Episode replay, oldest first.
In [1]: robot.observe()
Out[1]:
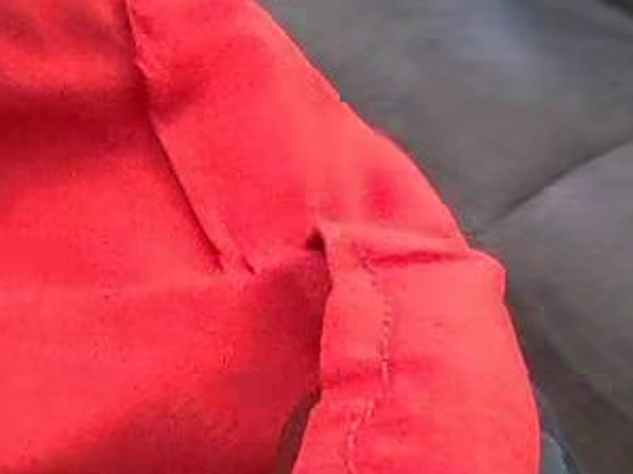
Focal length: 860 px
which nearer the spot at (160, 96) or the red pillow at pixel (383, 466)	The red pillow at pixel (383, 466)
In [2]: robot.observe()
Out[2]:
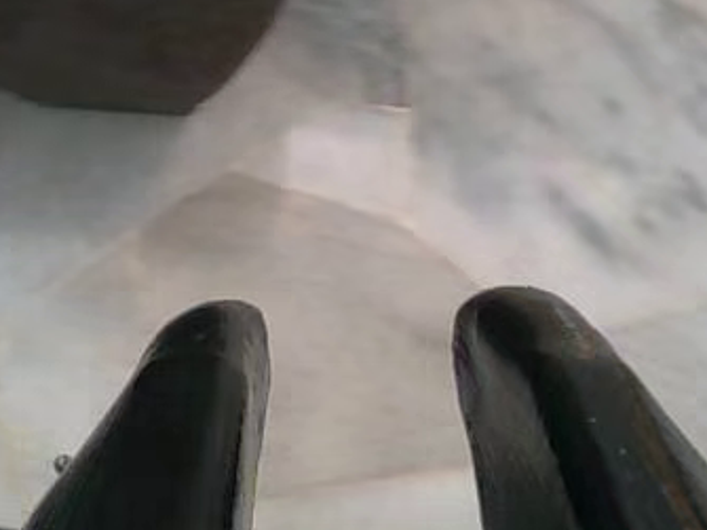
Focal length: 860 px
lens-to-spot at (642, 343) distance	67.8 cm
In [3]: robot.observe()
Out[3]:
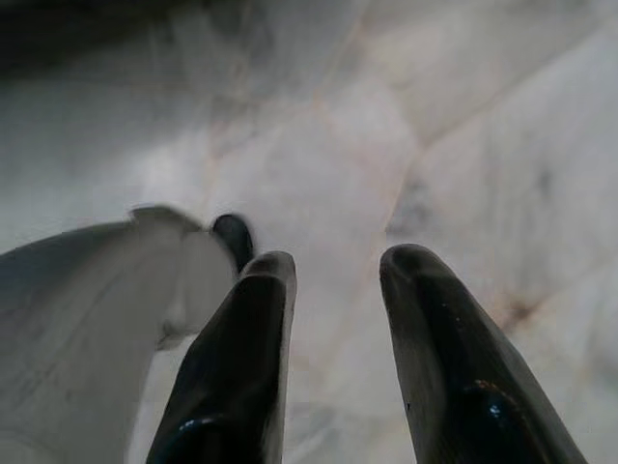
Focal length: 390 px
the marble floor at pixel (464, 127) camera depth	58.9 cm
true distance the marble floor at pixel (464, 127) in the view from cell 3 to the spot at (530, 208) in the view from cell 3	16.4 cm
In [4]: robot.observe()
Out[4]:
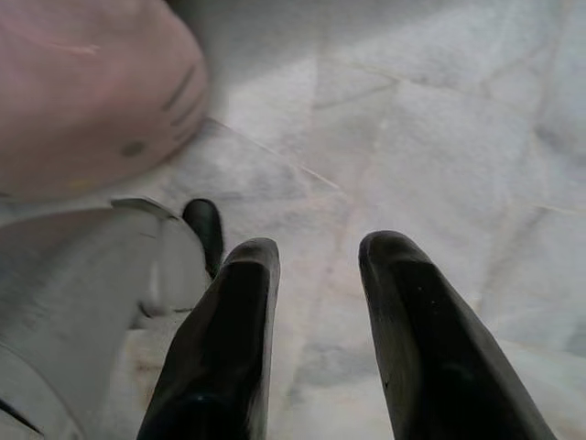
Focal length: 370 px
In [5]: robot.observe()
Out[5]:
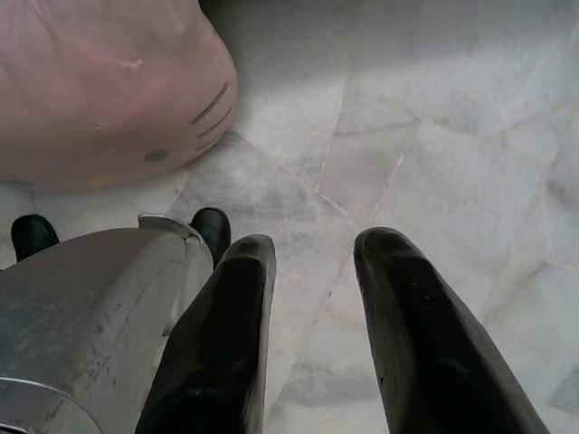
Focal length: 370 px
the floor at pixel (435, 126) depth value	60.8 cm
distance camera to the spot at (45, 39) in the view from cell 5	29.2 cm
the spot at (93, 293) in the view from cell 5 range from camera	13.8 cm
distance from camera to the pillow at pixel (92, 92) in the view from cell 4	34.5 cm
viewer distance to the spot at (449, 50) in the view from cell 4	59.0 cm
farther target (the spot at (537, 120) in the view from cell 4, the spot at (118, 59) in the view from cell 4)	The spot at (537, 120) in the view from cell 4
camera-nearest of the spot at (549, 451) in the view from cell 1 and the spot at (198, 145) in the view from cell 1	The spot at (549, 451) in the view from cell 1
